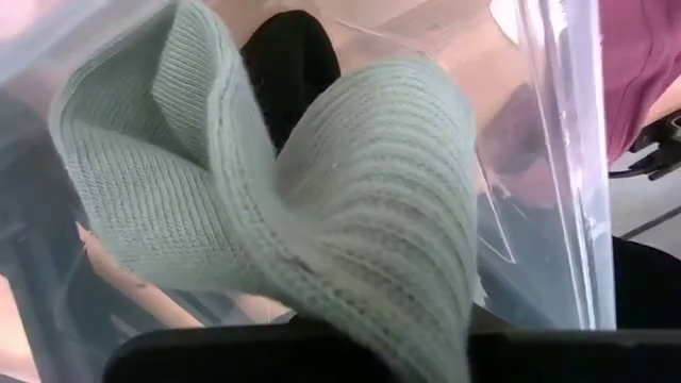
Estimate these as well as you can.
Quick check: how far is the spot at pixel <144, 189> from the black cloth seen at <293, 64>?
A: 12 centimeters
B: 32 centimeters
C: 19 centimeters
A: 12 centimeters
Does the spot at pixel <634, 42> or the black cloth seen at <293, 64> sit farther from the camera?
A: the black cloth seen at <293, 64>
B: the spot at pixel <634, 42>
B: the spot at pixel <634, 42>
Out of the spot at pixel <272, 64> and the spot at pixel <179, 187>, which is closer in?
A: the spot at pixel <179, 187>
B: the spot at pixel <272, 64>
A: the spot at pixel <179, 187>
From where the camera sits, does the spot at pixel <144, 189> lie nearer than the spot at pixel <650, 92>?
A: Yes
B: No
A: Yes
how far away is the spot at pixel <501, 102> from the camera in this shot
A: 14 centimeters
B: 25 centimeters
B: 25 centimeters
